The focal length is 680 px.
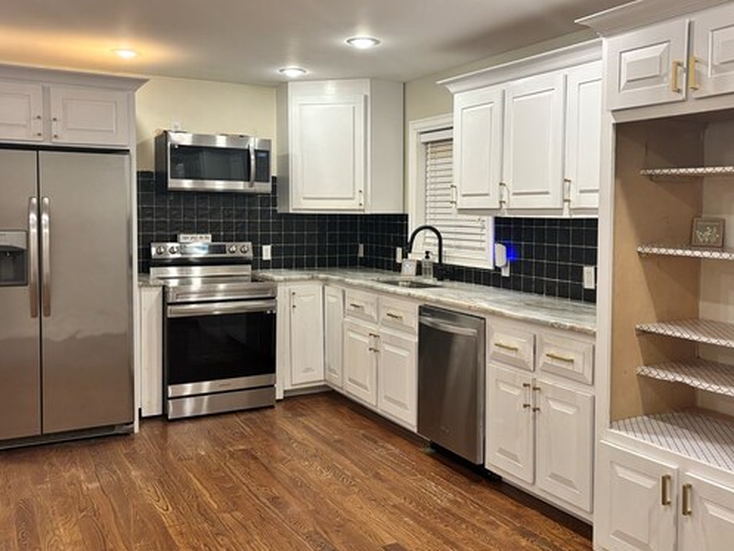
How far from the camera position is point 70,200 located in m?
4.11

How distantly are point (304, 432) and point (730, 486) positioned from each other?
273 centimetres

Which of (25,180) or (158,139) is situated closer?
(25,180)

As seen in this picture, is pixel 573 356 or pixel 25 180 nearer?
pixel 573 356

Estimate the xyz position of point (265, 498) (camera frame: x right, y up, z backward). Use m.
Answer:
(-0.49, -1.09, -3.42)

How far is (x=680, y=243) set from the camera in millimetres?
2801

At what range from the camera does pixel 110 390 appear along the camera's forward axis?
432 centimetres

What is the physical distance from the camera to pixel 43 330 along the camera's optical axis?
4.12 meters

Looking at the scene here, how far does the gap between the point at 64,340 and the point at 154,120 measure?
1.85m

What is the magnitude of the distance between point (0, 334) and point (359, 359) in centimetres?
216

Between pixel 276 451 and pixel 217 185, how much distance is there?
1961mm

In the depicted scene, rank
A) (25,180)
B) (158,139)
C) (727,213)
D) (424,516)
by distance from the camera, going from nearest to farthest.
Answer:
1. (727,213)
2. (424,516)
3. (25,180)
4. (158,139)

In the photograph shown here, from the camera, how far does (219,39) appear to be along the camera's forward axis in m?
3.94

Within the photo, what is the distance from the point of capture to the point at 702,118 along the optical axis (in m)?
2.61

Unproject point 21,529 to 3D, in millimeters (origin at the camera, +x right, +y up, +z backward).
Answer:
(-1516, -1114, -3128)

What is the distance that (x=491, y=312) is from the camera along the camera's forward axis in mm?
3367

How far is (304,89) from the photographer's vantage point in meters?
5.16

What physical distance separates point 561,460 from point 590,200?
3.85ft

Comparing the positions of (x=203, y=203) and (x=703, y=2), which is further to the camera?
(x=203, y=203)

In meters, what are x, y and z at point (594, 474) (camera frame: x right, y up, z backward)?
(0.94, -0.82, -2.82)

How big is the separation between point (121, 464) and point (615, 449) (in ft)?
8.74

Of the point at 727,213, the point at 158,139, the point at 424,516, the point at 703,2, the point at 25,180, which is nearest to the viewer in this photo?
the point at 703,2

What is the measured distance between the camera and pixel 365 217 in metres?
5.76
